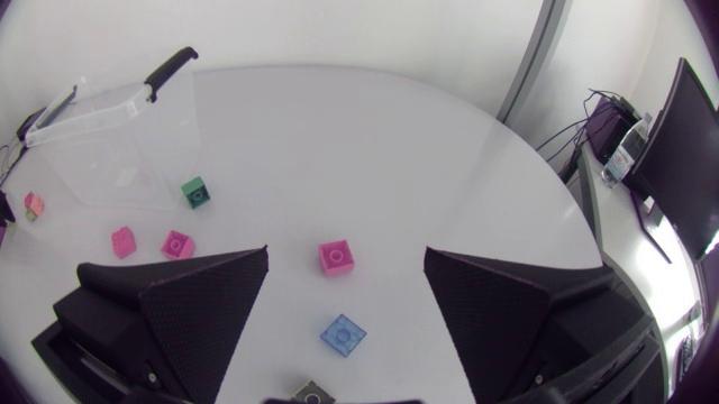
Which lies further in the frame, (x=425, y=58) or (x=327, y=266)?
(x=425, y=58)

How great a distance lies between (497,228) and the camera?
1.108 ft

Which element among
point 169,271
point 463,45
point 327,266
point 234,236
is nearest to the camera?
point 169,271

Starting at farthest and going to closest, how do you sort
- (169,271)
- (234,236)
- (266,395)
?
1. (234,236)
2. (266,395)
3. (169,271)

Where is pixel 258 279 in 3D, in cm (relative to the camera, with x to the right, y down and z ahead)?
(-3.6, 3.6, 9.3)

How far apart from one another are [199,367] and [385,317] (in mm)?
227

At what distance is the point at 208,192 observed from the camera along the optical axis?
32.1cm

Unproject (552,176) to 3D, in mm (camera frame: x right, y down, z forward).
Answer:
(468, -29, 454)

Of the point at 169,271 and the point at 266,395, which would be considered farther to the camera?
the point at 266,395

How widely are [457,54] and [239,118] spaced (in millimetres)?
649

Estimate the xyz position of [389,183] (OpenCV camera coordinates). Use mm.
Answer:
(59, -8, 373)

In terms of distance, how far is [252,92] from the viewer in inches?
20.17

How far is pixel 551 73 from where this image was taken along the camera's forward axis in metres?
0.695

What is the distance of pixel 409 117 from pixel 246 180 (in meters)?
0.346

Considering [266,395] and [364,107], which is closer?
[266,395]

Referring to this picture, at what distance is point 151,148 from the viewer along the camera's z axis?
0.214 metres

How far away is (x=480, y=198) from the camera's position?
0.376 meters

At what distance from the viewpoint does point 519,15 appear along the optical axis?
536 mm

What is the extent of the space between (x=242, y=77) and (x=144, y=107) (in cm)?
45.2

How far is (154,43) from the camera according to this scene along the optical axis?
1.579 ft

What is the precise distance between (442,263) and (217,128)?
451 millimetres

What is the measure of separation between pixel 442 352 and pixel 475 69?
811 millimetres

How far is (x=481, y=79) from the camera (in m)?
0.730
